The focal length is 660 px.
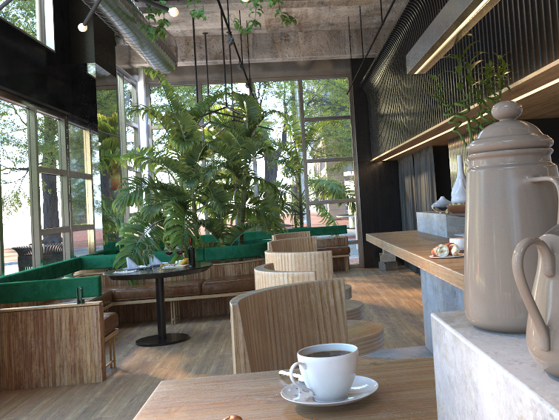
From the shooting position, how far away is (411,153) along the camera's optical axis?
35.4ft

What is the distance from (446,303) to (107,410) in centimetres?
243

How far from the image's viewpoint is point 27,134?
24.5 feet

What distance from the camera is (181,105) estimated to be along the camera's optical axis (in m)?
9.31

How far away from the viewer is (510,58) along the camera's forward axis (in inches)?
175

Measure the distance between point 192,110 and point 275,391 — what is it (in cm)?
896

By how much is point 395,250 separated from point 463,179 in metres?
0.88

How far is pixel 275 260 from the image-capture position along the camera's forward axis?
10.0ft

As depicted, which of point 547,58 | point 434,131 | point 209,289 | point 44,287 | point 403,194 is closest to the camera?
point 547,58

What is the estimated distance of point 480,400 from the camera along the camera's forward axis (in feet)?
1.90

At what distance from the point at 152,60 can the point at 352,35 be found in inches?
158

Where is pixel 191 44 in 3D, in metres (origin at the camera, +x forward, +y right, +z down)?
(11.91, -1.58, -2.97)

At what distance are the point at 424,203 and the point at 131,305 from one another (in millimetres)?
4500

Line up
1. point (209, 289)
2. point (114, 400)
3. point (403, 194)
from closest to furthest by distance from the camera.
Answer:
1. point (114, 400)
2. point (209, 289)
3. point (403, 194)

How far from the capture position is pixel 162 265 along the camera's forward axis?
7252 mm

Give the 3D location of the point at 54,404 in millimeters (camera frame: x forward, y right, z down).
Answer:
(5053, -1600, 1392)

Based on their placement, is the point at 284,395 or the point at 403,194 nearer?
the point at 284,395

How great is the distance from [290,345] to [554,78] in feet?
9.97

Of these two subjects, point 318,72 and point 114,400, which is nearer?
point 114,400

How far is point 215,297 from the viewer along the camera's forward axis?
7.97 m

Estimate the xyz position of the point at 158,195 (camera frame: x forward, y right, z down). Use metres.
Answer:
(8.79, -1.56, -0.20)

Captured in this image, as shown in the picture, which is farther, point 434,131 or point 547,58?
point 434,131

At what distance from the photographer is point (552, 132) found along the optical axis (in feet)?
20.9
